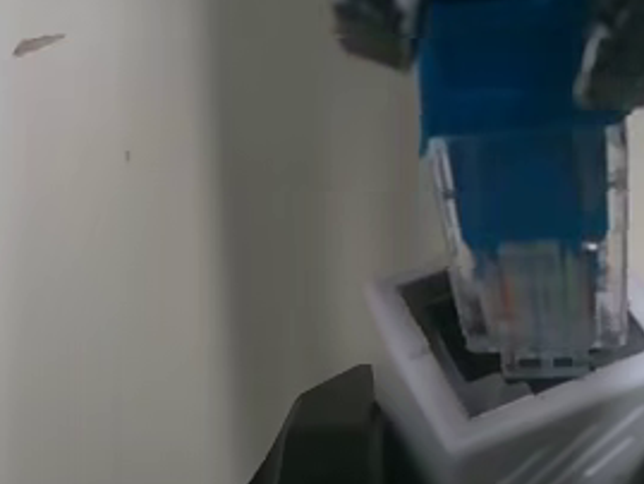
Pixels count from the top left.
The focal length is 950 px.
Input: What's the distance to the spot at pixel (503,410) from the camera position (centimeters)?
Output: 6.6 centimeters
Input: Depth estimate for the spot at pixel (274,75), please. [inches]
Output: 5.0 inches
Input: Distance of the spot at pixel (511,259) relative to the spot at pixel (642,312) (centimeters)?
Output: 1.5 centimeters
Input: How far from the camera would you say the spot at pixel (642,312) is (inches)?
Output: 2.7 inches
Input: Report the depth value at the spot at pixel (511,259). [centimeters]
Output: 6.0 centimeters
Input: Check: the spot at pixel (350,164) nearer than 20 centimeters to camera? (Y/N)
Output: Y
